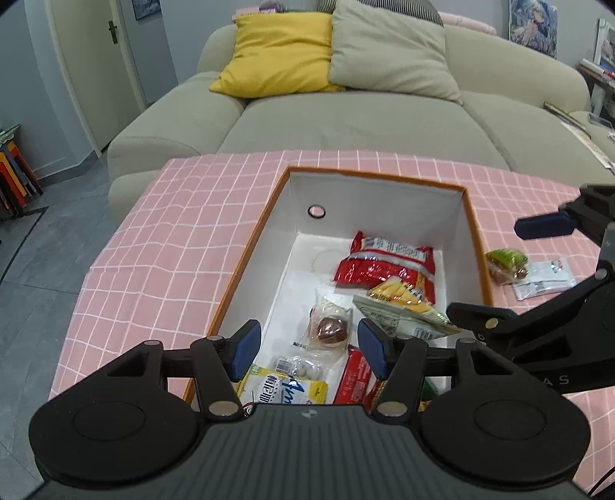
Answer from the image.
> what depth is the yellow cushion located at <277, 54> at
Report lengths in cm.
about 76.1 centimeters
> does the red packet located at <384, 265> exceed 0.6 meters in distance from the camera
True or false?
false
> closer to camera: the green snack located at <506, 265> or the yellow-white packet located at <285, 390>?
the yellow-white packet
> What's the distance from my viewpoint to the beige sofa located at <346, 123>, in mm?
about 636 millimeters
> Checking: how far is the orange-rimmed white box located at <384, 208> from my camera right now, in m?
about 0.342 meters
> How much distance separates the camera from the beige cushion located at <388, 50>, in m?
about 0.711 meters
